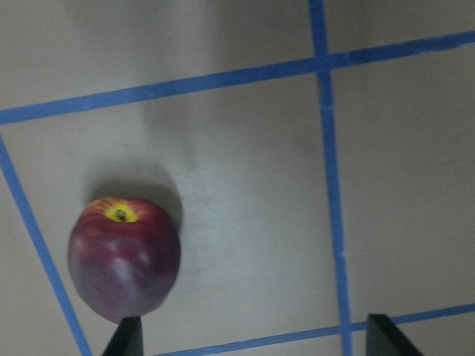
Estimate the gripper-frame move that brings the fingertips to the red apple. A rough figure will do. Answer in a sentence.
Along the gripper's own axes, the red apple is offset from the fingertips by 7 cm left, 1 cm up and 7 cm forward.
